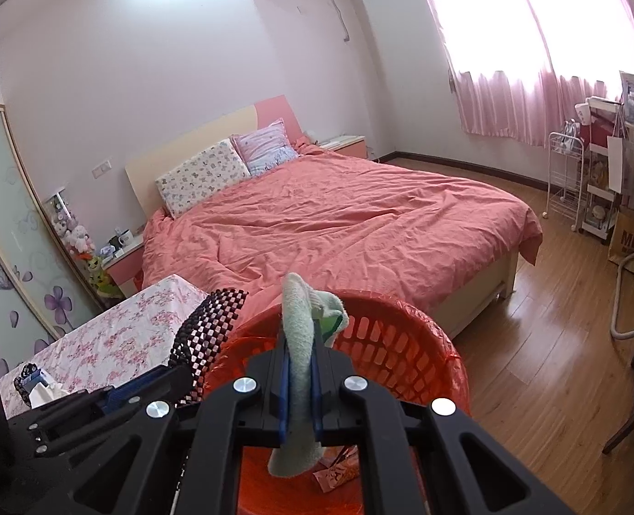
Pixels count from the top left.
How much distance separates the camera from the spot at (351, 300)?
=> ~32.9 centimetres
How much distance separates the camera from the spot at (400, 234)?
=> ~84.4 centimetres
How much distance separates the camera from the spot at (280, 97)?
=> ~216.5 centimetres
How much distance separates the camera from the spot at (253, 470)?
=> ~24.7 centimetres
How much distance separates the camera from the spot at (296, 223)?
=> ~115.4 centimetres
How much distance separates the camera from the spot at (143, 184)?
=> ~185.5 centimetres
